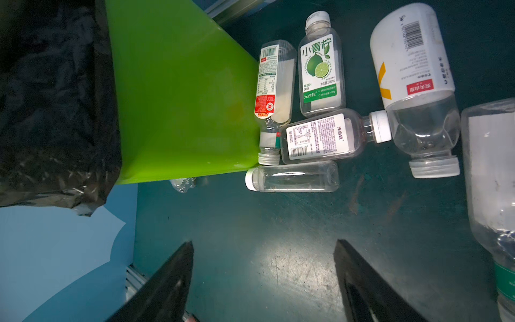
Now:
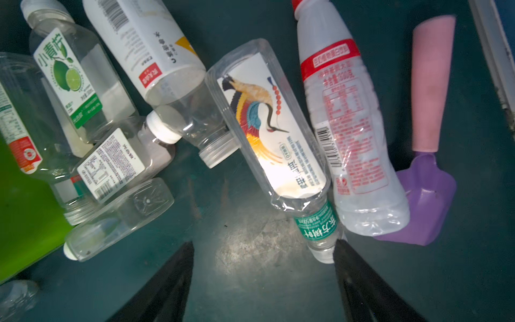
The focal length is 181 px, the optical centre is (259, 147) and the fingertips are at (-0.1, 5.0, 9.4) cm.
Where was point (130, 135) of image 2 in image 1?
[352, 122]
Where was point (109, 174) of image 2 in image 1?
[310, 142]
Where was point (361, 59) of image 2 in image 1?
out of view
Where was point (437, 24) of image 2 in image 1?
out of view
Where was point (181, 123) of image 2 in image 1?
[426, 130]
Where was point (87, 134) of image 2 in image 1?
[310, 109]
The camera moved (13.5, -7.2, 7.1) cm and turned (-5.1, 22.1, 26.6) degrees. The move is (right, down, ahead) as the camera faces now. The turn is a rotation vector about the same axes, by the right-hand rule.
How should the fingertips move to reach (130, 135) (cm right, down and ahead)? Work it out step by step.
In image 1: (352, 122)
Lens distortion: small
Without the rotation = (352, 122) rotated by (5.1, -22.1, -26.6) degrees = (256, 88)
Parallax in x = 256 - 130 = 126 px
Pixels from centre = 256 - 259 = -3 px
Depth = (focal length × move right - pixels from centre × move ahead) / parallax = (181 × 13.5 - (-3) × 7.1) / 126 = (2443.5 - (-21.3)) / 126 = 2464.8 / 126 = 19.6 cm
Right of the camera = (x - centre x) × depth / focal length = (130 - 259) × 19.6 / 181 = -14.0 cm
Down from the camera = (y - centre y) × depth / focal length = (135 - 147) × 19.6 / 181 = -1.3 cm
From the fingertips = (right, down, depth) - fingertips = (-14.0, -1.3, 19.6) - (-0.1, 5.0, 9.4) = (-13.9, -6.3, 10.2) cm
Between the fingers? no
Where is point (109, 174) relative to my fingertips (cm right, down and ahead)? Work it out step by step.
In image 1: (310, 142)
Lens distortion: small
Without the rotation = (310, 142) rotated by (5.1, -22.1, -26.6) degrees = (230, 120)
Parallax in x = 230 - 109 = 121 px
Pixels from centre = 230 - 259 = -29 px
Depth = (focal length × move right - pixels from centre × move ahead) / parallax = (181 × 13.5 - (-29) × 7.1) / 121 = (2443.5 - (-205.9)) / 121 = 2649.4 / 121 = 21.9 cm
Right of the camera ≈ -18.1 cm
Down from the camera ≈ 3.1 cm
From the fingertips = (right, down, depth) - fingertips = (-18.1, 3.1, 21.9) - (-0.1, 5.0, 9.4) = (-18.0, -1.9, 12.5) cm
Between the fingers? no
